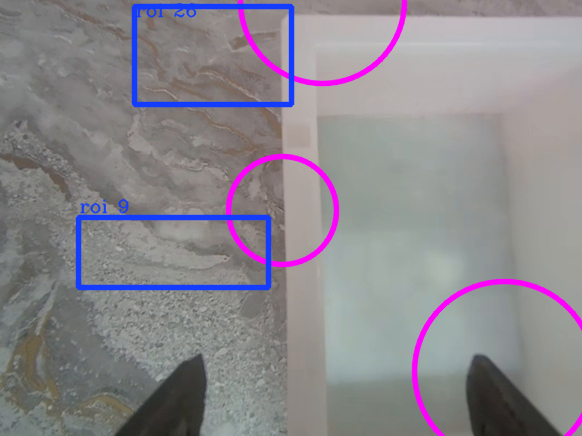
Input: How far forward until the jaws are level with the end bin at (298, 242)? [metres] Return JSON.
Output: {"estimate_m": 0.023}
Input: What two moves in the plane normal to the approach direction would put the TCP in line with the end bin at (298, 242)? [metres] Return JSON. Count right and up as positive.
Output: {"right_m": -0.010, "up_m": 0.023}
